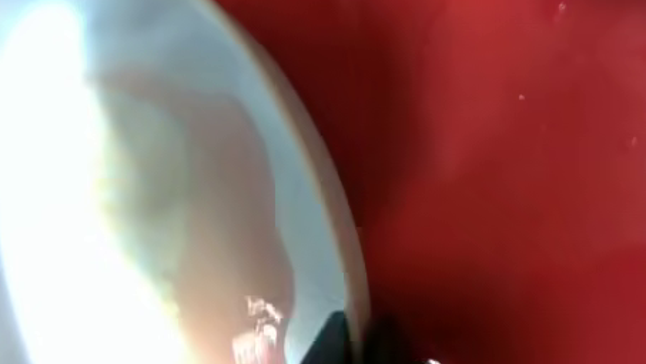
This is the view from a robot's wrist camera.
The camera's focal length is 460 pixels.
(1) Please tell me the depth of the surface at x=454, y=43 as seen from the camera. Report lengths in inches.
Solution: That's 3.3 inches.
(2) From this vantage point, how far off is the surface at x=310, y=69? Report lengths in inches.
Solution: Depth: 4.0 inches.
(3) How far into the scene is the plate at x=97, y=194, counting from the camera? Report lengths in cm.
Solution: The camera is 14.5 centimetres from the plate at x=97, y=194.
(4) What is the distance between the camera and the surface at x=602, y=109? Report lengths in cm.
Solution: It's roughly 7.1 centimetres from the lens.
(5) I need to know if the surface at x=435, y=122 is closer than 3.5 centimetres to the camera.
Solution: no
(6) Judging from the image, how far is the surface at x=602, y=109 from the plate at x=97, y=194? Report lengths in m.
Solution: Somewhere around 0.136 metres.
